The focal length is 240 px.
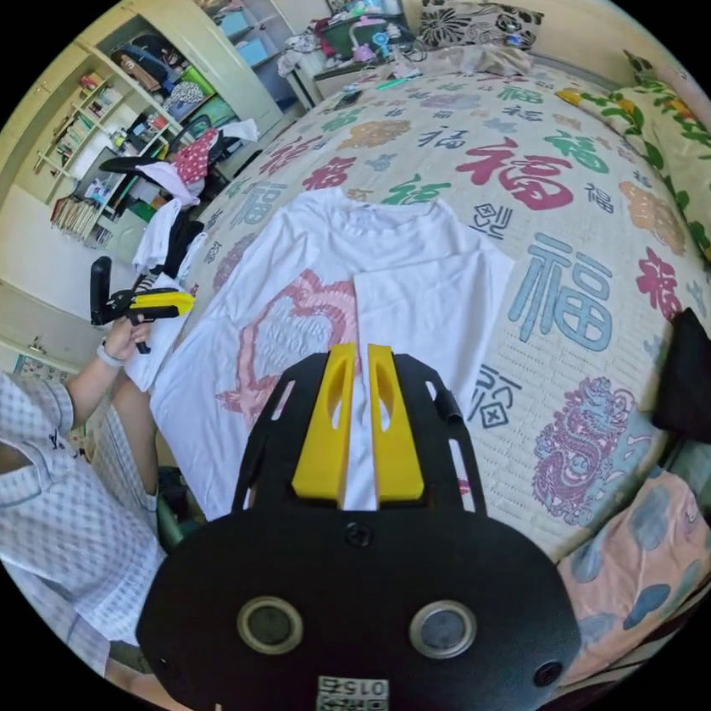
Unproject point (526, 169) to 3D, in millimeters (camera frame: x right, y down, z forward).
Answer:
(252, -277, 228)

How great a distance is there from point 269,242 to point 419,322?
0.30 meters

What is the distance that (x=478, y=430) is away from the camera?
0.19 m

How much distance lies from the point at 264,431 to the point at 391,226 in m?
0.29

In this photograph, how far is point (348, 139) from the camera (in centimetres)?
40.1

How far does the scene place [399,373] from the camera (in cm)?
9.8

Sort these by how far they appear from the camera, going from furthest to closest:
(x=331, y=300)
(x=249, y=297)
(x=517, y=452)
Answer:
(x=249, y=297) > (x=331, y=300) > (x=517, y=452)

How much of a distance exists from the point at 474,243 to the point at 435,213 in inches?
2.72

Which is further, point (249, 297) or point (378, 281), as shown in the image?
point (249, 297)

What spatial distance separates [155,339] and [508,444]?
58.3 cm

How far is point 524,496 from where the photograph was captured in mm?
156

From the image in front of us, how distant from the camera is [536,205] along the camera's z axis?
211 millimetres

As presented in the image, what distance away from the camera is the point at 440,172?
278 mm

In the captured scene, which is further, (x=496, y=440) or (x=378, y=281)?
(x=378, y=281)

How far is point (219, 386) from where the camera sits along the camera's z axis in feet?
1.07

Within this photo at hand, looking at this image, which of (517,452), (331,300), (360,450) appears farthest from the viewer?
(331,300)

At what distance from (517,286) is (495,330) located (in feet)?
0.19

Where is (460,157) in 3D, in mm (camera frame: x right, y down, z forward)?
(164, -315, 275)

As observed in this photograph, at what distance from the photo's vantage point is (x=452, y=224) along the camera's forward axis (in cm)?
24.8

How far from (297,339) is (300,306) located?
4.5 centimetres

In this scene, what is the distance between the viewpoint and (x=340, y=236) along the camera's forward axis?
307 mm

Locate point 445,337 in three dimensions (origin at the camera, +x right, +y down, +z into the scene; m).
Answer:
(0.088, -0.017, 0.221)

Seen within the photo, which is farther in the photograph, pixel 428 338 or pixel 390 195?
pixel 390 195
